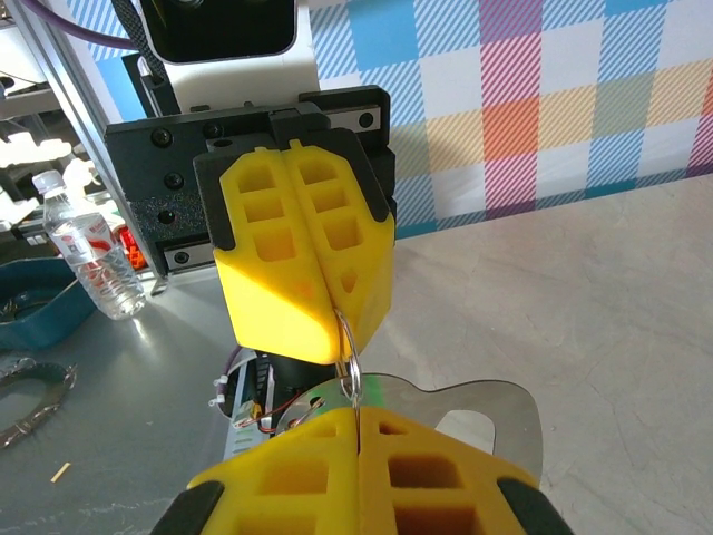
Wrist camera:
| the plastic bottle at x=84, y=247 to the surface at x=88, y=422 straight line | 238 millimeters |
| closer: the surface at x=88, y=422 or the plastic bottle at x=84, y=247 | the surface at x=88, y=422 |
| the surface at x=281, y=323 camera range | 111 millimeters |
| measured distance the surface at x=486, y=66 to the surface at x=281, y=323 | 636 millimeters |
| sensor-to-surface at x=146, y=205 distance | 151 millimeters |
